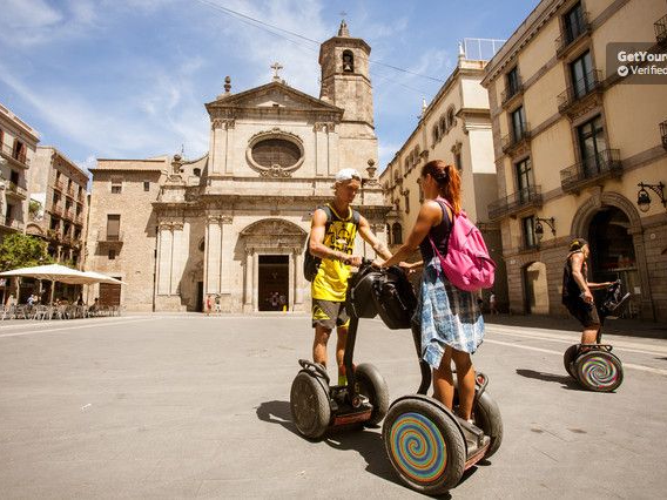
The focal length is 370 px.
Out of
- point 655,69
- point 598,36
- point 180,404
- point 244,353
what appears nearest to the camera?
point 180,404

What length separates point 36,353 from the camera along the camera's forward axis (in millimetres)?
5744

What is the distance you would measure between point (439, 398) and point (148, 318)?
694 inches

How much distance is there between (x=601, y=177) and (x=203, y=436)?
617 inches

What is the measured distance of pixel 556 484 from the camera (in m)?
1.72

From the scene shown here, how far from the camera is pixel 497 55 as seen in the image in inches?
766

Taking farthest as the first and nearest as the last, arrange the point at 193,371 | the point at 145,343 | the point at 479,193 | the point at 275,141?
the point at 275,141 → the point at 479,193 → the point at 145,343 → the point at 193,371

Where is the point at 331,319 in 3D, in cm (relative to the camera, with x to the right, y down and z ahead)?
(-1, 49, 256)

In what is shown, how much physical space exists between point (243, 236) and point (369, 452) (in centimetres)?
2256

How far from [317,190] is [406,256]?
926 inches

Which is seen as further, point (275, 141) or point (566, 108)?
point (275, 141)

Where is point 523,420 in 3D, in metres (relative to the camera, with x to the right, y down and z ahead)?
(1.36, 1.23, 2.63)

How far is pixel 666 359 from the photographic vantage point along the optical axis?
5104 millimetres

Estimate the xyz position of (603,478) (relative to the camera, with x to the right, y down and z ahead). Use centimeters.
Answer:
(130, 111, 177)

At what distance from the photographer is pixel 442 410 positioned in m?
1.70

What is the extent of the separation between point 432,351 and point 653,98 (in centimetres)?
1494

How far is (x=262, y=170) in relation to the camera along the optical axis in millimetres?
25465

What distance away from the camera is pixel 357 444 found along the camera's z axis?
89.7 inches

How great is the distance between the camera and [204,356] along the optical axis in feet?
19.0

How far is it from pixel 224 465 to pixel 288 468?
1.12 feet

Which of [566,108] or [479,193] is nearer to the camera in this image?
[566,108]

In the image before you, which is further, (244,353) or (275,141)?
(275,141)

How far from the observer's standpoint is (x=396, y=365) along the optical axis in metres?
4.85
